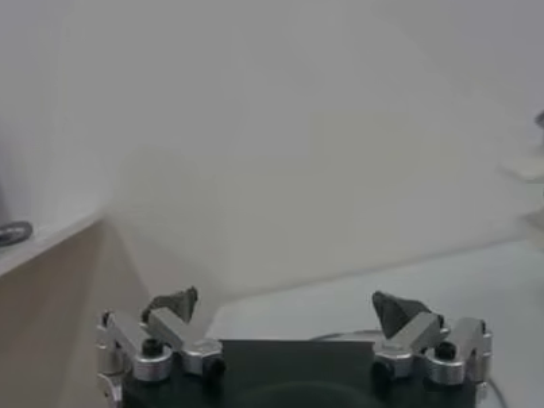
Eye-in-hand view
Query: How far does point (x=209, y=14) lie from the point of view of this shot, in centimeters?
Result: 65.4 centimeters
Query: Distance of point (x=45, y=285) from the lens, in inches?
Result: 31.3 inches
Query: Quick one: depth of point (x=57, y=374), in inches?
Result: 33.0 inches
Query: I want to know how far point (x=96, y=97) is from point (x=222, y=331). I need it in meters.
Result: 0.414 meters
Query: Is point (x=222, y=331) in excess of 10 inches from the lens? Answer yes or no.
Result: yes
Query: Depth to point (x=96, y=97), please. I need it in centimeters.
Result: 70.5 centimeters
